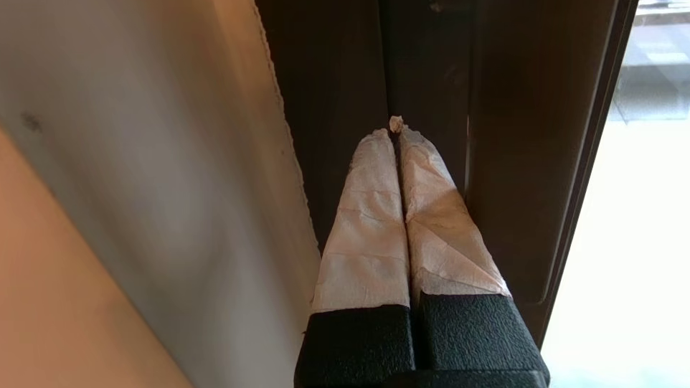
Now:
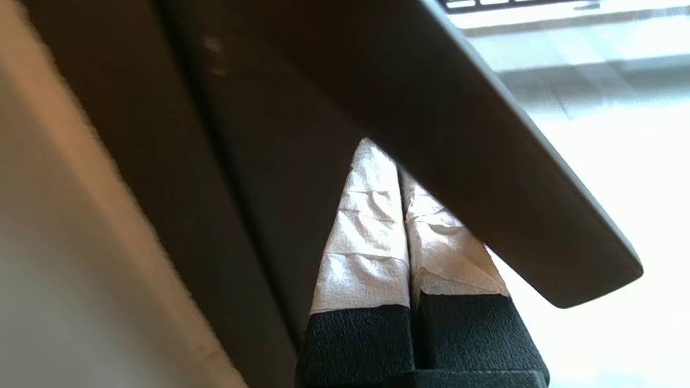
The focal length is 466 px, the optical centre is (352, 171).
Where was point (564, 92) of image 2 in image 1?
[638, 93]
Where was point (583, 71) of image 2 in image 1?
[666, 72]
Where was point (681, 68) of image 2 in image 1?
out of view
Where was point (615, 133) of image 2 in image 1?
out of view
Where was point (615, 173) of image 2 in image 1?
[689, 181]
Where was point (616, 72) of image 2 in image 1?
out of view
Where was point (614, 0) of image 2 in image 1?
out of view
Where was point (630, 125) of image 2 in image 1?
out of view
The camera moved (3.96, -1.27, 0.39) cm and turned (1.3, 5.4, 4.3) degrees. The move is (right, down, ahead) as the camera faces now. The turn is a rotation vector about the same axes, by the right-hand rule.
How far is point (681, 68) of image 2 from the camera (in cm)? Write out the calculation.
Same point in image 1: out of view, so can't triangulate
Estimated depth ≈ 163.6 cm
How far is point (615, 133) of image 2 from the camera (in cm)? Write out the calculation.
Same point in image 1: out of view, so can't triangulate
Estimated depth ≈ 145.7 cm
